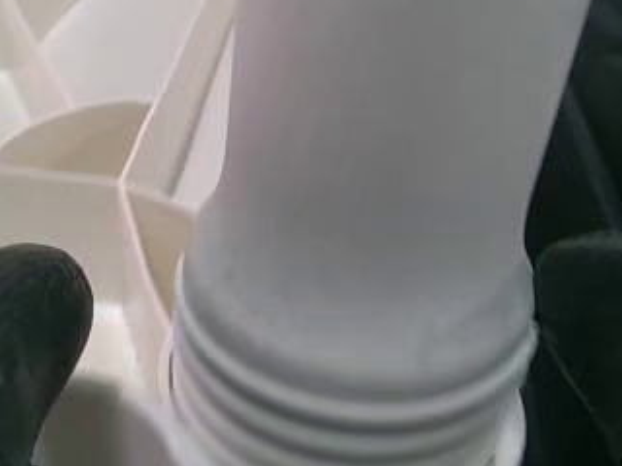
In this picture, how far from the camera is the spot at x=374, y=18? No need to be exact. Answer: 6 cm
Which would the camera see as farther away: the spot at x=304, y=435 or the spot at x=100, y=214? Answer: the spot at x=100, y=214
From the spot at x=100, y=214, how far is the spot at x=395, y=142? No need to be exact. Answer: 7 cm
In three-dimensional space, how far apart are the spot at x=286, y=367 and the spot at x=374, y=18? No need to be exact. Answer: 4 cm
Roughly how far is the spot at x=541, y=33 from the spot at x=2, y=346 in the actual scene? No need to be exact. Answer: 5 cm
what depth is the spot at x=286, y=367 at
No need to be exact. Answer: 8 cm
